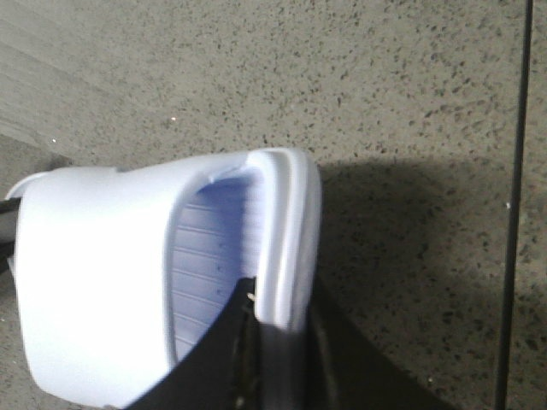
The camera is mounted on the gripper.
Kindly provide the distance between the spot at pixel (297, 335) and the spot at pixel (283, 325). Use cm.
0.4 centimeters
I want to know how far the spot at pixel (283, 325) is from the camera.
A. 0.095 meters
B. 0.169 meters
A
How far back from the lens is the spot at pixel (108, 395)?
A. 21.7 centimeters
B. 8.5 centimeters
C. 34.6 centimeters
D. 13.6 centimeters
D
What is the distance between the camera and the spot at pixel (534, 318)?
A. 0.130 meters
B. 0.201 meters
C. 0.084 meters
A
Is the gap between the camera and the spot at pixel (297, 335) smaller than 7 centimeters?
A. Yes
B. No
B
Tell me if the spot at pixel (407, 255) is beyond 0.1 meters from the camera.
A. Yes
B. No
A
